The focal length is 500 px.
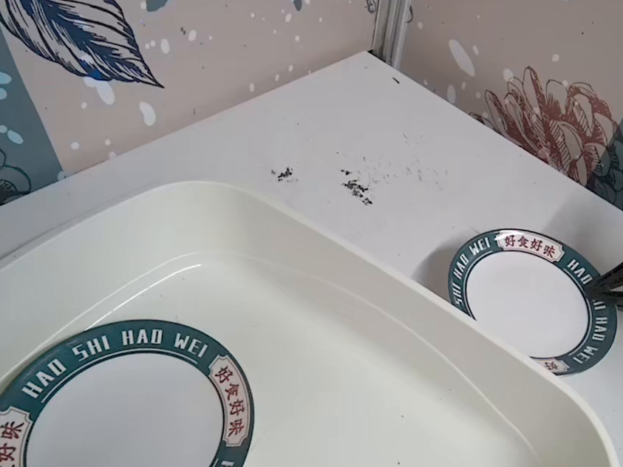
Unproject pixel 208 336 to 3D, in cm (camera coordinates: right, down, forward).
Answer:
(-9.0, 9.2, 48.2)

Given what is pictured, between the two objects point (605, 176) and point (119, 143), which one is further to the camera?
point (605, 176)

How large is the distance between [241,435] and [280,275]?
0.16 metres

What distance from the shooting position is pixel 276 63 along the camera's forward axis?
0.80 m

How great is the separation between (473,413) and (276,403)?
0.18 metres

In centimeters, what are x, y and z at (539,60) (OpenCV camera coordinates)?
(35.1, -24.5, 74.5)

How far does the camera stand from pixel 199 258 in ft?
1.73

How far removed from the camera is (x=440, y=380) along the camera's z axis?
0.44 metres

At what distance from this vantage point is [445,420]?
42.7cm

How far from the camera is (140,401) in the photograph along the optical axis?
431mm

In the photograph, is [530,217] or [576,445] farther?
[530,217]

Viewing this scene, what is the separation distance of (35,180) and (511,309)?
52.5 cm

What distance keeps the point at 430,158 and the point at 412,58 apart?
28.9 cm

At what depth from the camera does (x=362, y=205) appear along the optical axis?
62.9 cm

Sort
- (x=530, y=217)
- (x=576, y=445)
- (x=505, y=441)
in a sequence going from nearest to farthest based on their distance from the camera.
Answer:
1. (x=576, y=445)
2. (x=505, y=441)
3. (x=530, y=217)

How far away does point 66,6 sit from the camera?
0.57 meters

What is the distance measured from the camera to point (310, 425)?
423 millimetres

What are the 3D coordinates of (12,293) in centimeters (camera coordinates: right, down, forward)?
(-21.5, 4.6, 41.9)

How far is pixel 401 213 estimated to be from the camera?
625 mm

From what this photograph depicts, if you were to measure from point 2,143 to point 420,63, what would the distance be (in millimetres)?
637

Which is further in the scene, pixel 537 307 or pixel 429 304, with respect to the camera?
pixel 537 307

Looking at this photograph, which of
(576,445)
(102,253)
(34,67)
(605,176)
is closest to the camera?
(576,445)

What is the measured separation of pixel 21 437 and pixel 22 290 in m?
0.10
